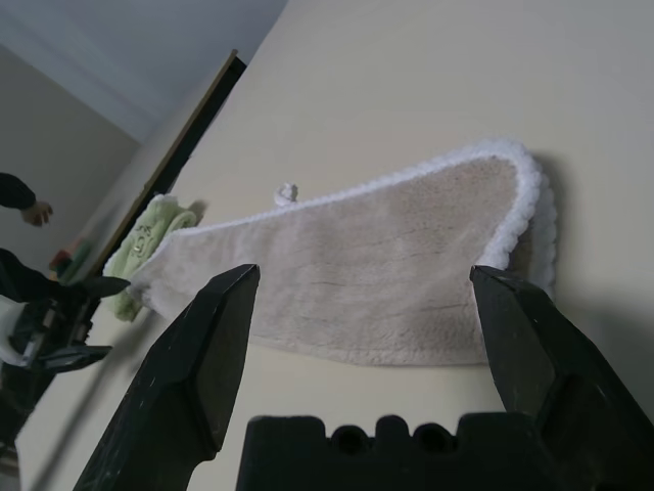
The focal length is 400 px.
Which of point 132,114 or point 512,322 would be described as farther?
point 132,114

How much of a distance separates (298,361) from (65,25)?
208.6 cm

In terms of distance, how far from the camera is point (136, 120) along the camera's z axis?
2.157 metres

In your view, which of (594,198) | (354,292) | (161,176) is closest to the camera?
(594,198)

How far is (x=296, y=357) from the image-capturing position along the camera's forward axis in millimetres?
256

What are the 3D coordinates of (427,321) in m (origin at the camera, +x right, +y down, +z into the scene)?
(0.050, 0.036, 0.189)

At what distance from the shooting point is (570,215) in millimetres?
172

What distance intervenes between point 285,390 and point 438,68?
0.906ft

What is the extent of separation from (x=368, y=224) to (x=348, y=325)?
0.067m

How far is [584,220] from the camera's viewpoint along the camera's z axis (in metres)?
0.167

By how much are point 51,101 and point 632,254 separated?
8.582 feet

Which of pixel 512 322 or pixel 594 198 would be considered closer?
pixel 512 322

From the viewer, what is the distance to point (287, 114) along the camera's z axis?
58.1cm

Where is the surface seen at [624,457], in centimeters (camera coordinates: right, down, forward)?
(4.9, 3.4, 6.5)

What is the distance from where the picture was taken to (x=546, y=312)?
91 millimetres

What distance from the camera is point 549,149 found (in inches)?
7.89

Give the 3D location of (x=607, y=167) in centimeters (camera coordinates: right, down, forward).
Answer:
(12.4, -3.4, 17.2)

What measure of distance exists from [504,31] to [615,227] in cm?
20.0

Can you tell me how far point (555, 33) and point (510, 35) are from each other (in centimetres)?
3.9

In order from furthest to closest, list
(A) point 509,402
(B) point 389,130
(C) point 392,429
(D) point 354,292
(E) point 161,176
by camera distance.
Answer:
(E) point 161,176 → (B) point 389,130 → (D) point 354,292 → (A) point 509,402 → (C) point 392,429

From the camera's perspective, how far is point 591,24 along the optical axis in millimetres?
227

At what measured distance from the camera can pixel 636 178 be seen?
6.32 inches

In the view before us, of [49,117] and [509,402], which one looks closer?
[509,402]
